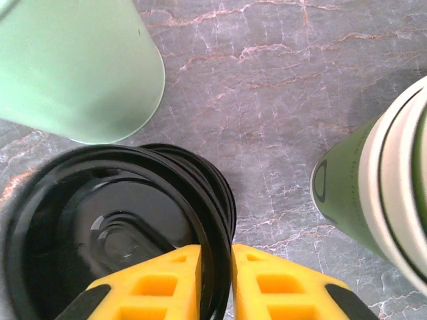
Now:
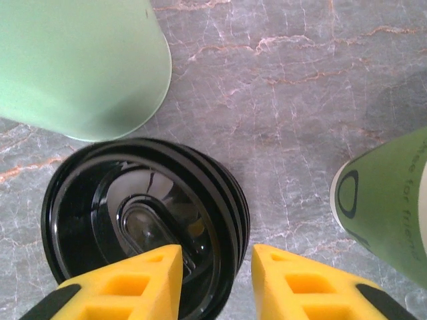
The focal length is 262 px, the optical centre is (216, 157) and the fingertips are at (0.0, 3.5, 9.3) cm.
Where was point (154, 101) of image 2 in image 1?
[150, 107]
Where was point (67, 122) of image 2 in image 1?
[74, 126]
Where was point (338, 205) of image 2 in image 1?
[315, 193]
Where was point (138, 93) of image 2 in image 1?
[135, 99]
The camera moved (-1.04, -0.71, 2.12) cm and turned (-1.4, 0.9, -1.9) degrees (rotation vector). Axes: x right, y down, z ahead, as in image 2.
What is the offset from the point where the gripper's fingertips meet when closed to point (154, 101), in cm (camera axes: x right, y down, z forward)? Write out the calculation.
In image 1: (150, 107)
Lens distortion: small
With the camera's turn undone = (150, 107) rotated by (1.4, -0.9, 1.9) degrees = (147, 98)
Parallax in x = 147 − 154 = -7 px, too small to triangulate
Depth by eye ≈ 17.3 cm
Right of the camera = (x − centre x) × depth ÷ focal length = (154 − 216) × 17.3 ÷ 262 = -4.1 cm
Down from the camera = (y − centre y) × depth ÷ focal length = (101 − 157) × 17.3 ÷ 262 = -3.7 cm
From the fingertips = (right, down, depth) − fingertips = (-4.1, -3.7, 17.3) − (0.0, 3.5, 9.3) = (-4.1, -7.2, 8.0) cm
If I closed now, would that point be between the fingertips? no
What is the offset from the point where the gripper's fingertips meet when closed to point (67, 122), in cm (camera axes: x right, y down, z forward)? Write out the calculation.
In image 1: (74, 126)
Lens distortion: small
With the camera's turn undone = (74, 126) rotated by (1.4, -0.9, 1.9) degrees = (69, 114)
Parallax in y = 114 − 122 = -8 px, too small to triangulate
Depth by eye ≈ 13.1 cm
Right of the camera = (x − centre x) × depth ÷ focal length = (67 − 216) × 13.1 ÷ 262 = -7.4 cm
Down from the camera = (y − centre y) × depth ÷ focal length = (122 − 157) × 13.1 ÷ 262 = -1.8 cm
From the fingertips = (right, down, depth) − fingertips = (-7.4, -1.8, 13.1) − (0.0, 3.5, 9.3) = (-7.4, -5.3, 3.8) cm
If I closed now, would that point be between the fingertips? no
